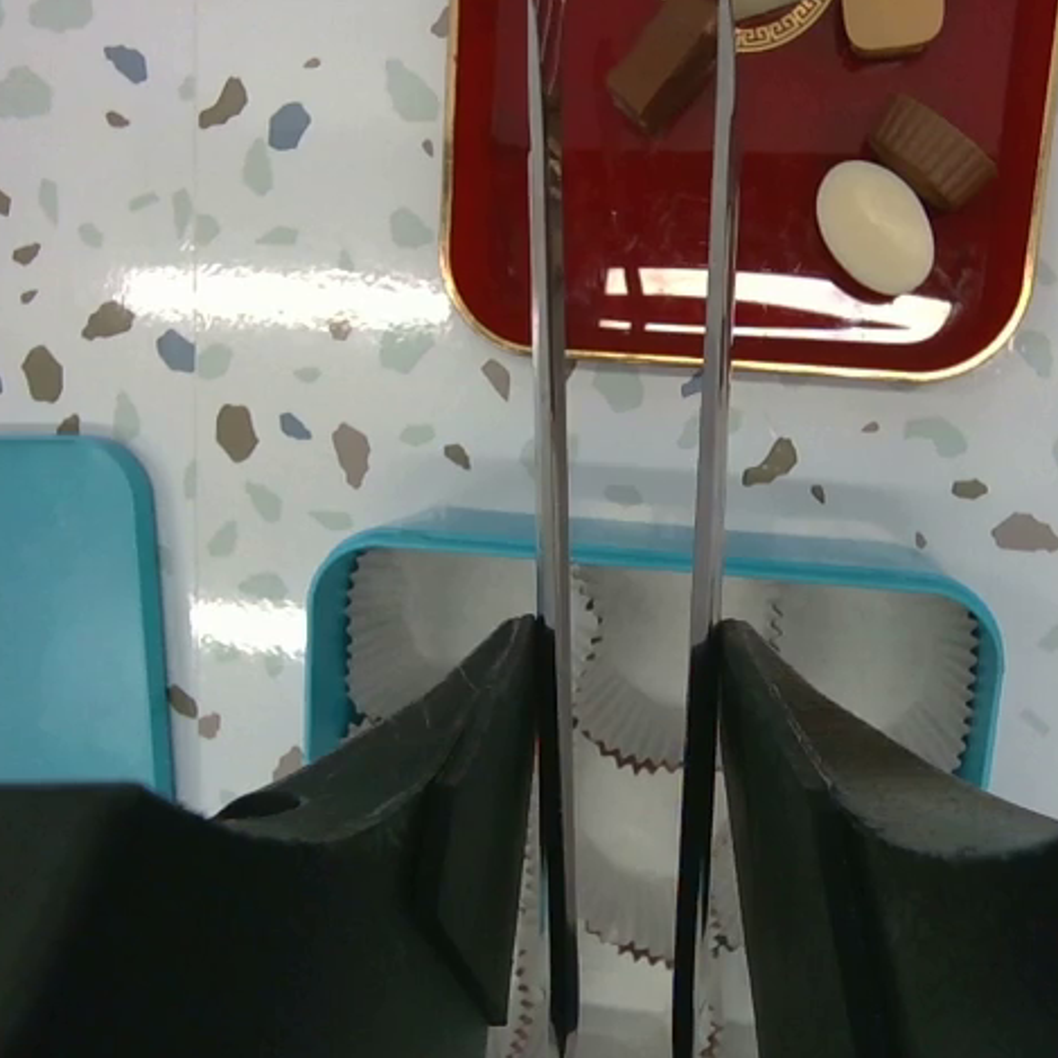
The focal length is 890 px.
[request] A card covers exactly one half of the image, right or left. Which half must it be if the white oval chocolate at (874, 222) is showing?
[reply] left
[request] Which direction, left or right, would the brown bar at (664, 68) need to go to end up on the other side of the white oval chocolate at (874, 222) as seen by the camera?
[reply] right
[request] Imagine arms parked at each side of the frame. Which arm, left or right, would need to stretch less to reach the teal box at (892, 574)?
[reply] right
